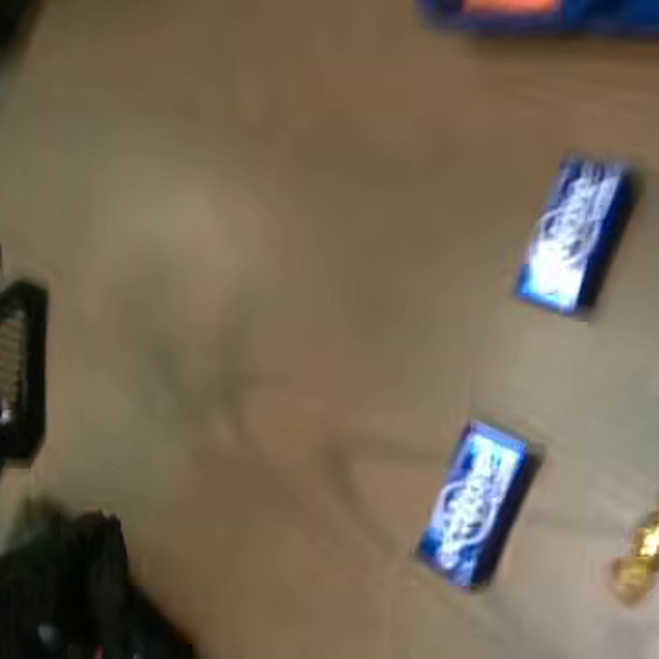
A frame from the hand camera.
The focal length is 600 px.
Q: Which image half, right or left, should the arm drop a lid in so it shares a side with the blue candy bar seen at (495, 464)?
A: Right.
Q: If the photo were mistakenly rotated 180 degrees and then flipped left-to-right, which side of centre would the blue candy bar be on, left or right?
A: Right.
